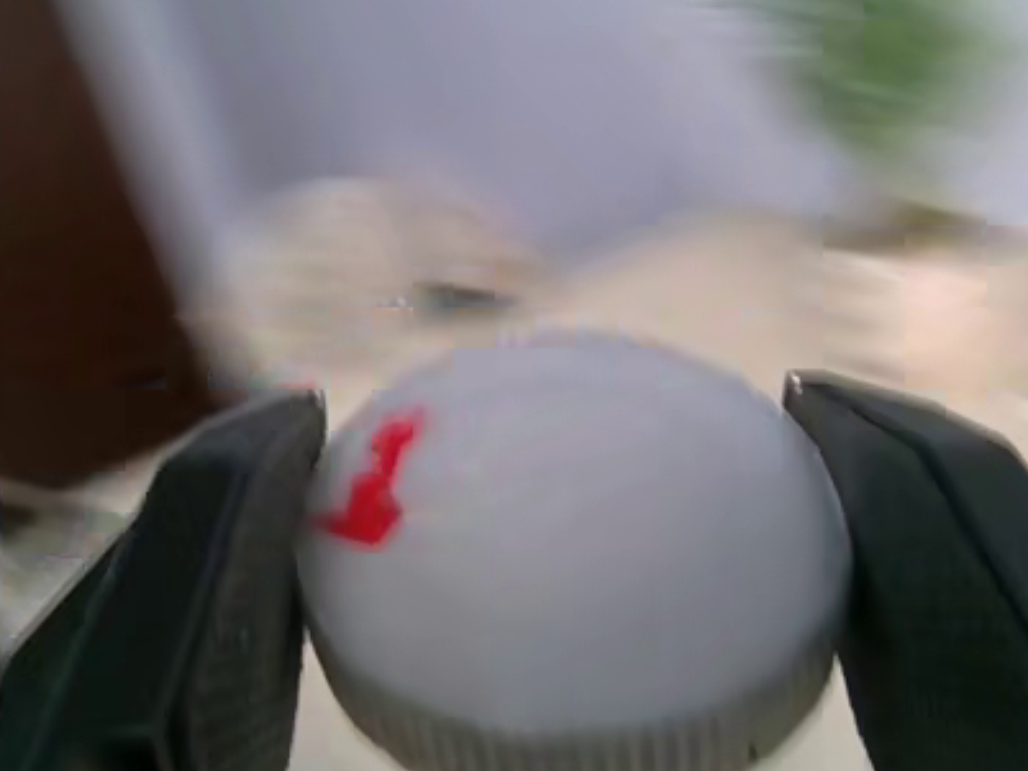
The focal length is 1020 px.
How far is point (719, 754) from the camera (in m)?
0.08
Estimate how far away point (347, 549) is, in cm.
8.5
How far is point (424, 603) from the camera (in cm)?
8.1
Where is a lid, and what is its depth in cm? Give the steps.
Position in the image: (572, 564)
Edges: (307, 520), (843, 627)
Span in the image = sqrt((843 - 307)^2 + (627 - 520)^2) = 547 px
True span ≈ 4.5 cm
Distance from the camera = focal length * true span / span in the image = 1020 * 4.5 / 547 = 8.4 cm
